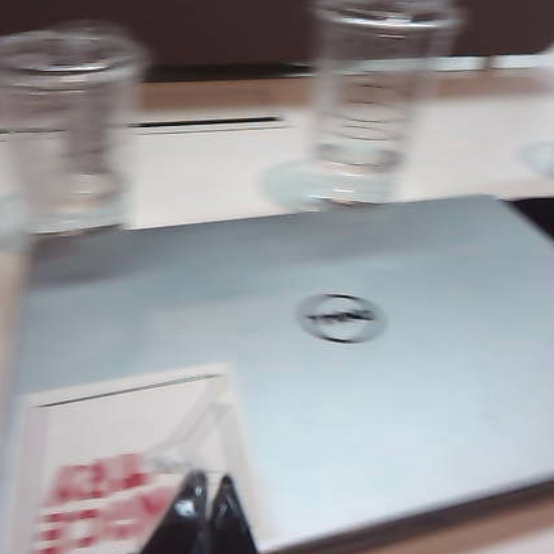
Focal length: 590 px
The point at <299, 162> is 0 in above the table.
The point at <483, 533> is 0 in above the table.
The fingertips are 5 in off the table.
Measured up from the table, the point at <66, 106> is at 4 in.
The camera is 9 in above the table.
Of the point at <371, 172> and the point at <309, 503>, the point at <371, 172> is higher.
